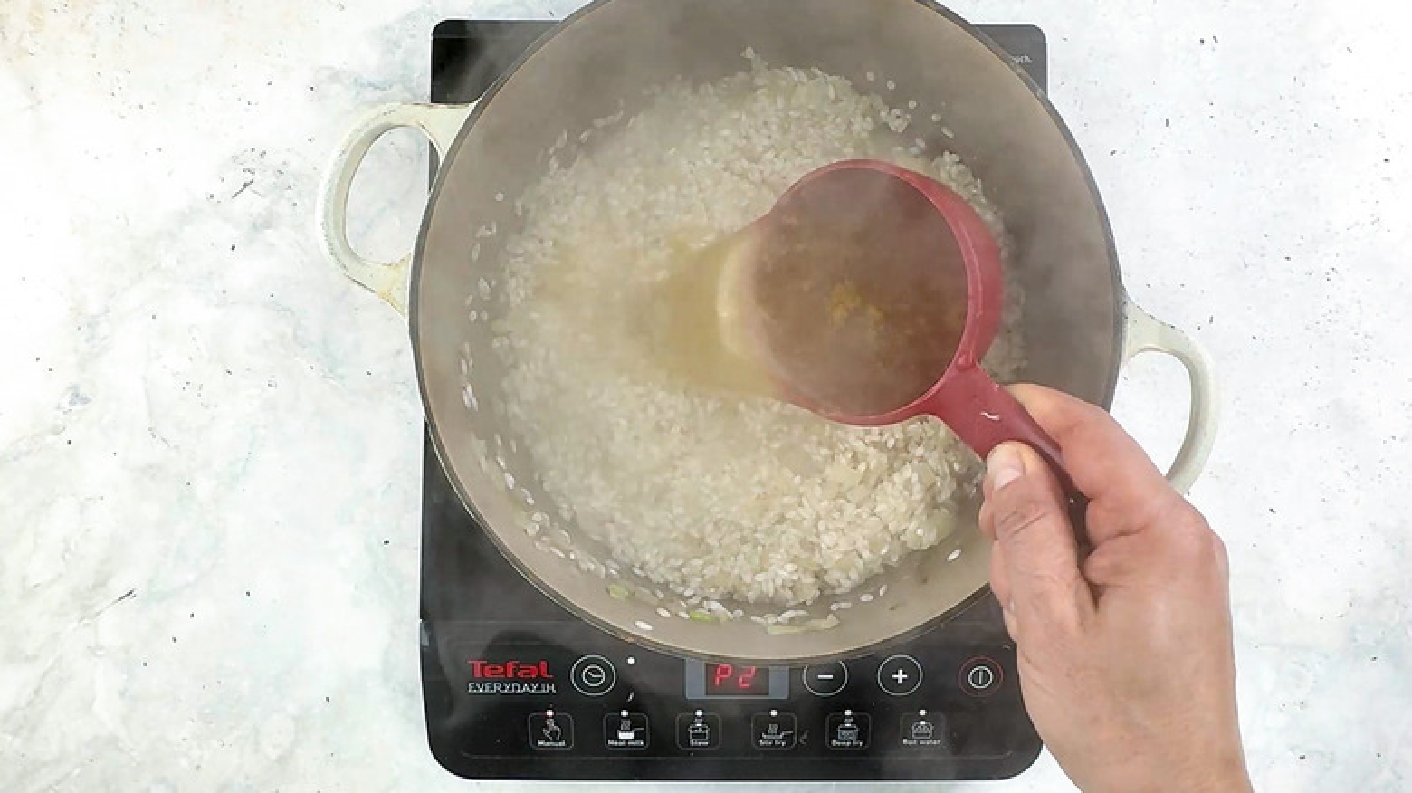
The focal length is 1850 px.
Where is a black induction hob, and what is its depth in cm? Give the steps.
Location: (659, 699)
Edge pixels: (426, 444), (1012, 775)
Apparent span = √((1012 - 426)² + (775 - 444)²) = 673 px
Physical span ≈ 29.0 cm
Distance = focal length × physical span / apparent span = 1850 × 29.0 / 673 = 79.7 cm
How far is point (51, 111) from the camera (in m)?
0.817
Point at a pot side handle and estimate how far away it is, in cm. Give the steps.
Location: (343, 181)
Edge pixels: (350, 277), (408, 104)
Apparent span = √((408 - 350)² + (277 - 104)²) = 182 px
Physical span ≈ 7.1 cm
Distance = focal length × physical span / apparent span = 1850 × 7.1 / 182 = 72.2 cm
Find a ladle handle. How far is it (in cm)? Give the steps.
Location: (1001, 426)
Edge pixels: (947, 379), (1087, 504)
Apparent span = √((1087 - 947)² + (504 - 379)²) = 188 px
Physical span ≈ 6.9 cm
Distance = focal length × physical span / apparent span = 1850 × 6.9 / 188 = 67.9 cm
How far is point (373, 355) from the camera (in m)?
0.816
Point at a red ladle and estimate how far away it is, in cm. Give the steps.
Location: (877, 305)
Edge pixels: (761, 218), (1079, 496)
Apparent span = √((1079 - 761)² + (496 - 218)²) = 422 px
Physical span ≈ 17.7 cm
Distance = focal length × physical span / apparent span = 1850 × 17.7 / 422 = 77.6 cm
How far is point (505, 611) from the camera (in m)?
0.793
